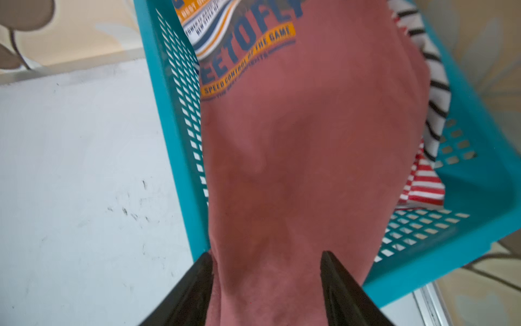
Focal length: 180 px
Question: Would the teal basket seen at column 431, row 241 be on the left or right hand side of a person facing the camera head-on?
A: left B: right
Answer: A

Question: After spinning the image a half circle, would the teal basket seen at column 431, row 241 lie left or right of centre?
A: left B: right
Answer: A

